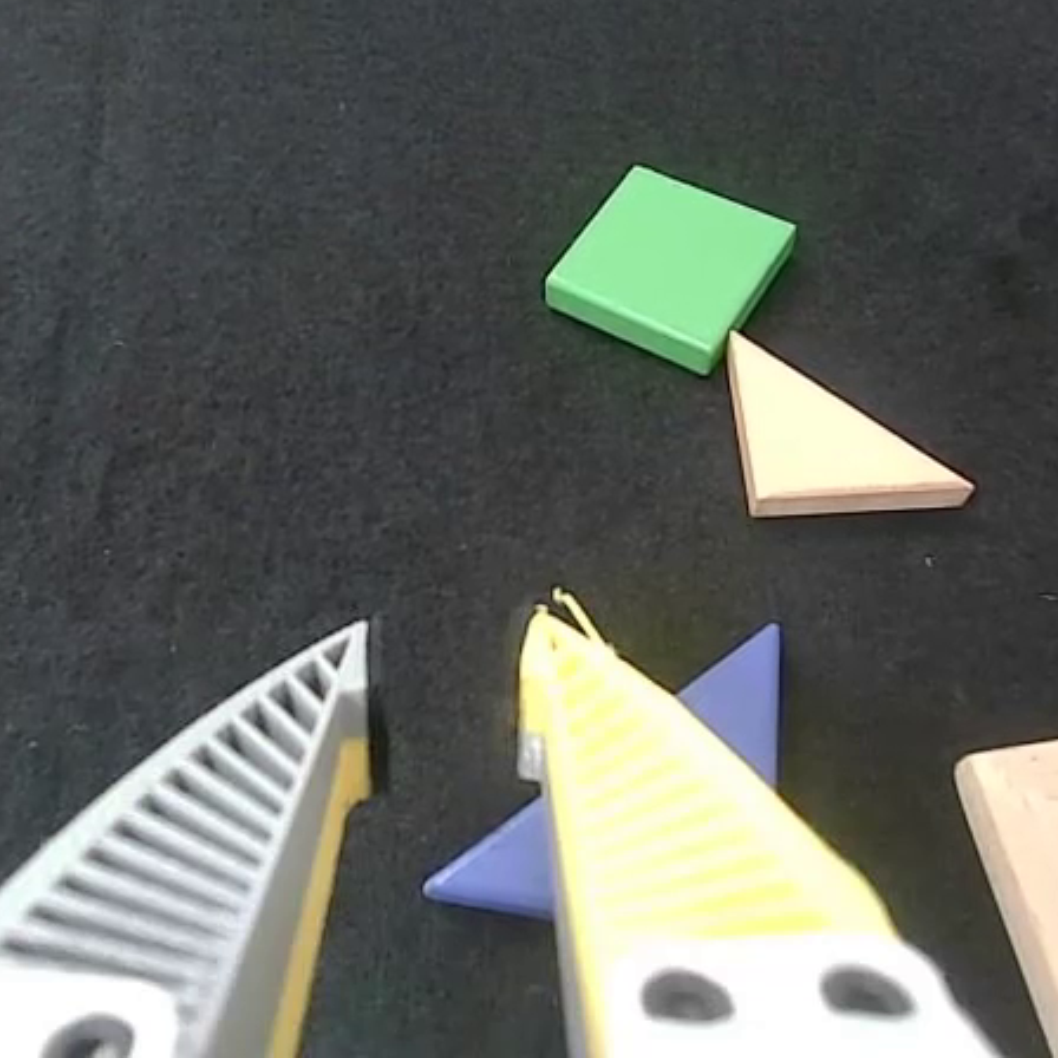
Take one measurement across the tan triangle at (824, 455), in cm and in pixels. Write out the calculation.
Real span ≈ 2.2 cm
Edges: (786, 515), (854, 410)
Span in pixels = √((854 − 786)² + (515 − 410)²) = 125 px
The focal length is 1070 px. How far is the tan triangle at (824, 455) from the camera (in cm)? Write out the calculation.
Depth = focal length × real span / span in pixels = 1070 × 2.2 / 125 = 18.8 cm
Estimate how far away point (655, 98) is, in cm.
23.5
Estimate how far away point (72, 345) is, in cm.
21.8
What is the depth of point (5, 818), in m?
0.17
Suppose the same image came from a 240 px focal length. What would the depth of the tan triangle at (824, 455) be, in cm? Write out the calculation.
Depth = focal length × real span / span in pixels = 240 × 2.2 / 125 = 4.2 cm
